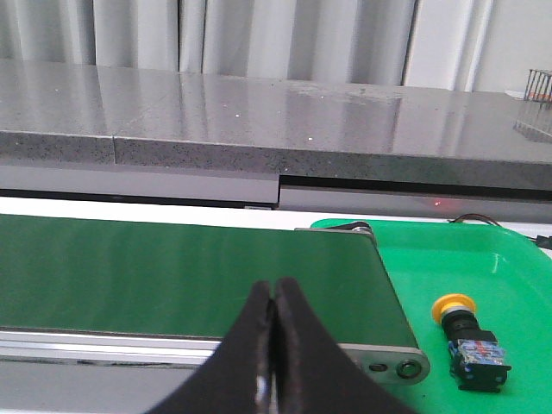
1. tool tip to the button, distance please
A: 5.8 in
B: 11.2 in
B: 11.2 in
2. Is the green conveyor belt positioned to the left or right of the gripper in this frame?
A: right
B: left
B: left
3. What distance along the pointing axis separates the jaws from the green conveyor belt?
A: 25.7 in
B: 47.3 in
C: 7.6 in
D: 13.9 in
C: 7.6 in
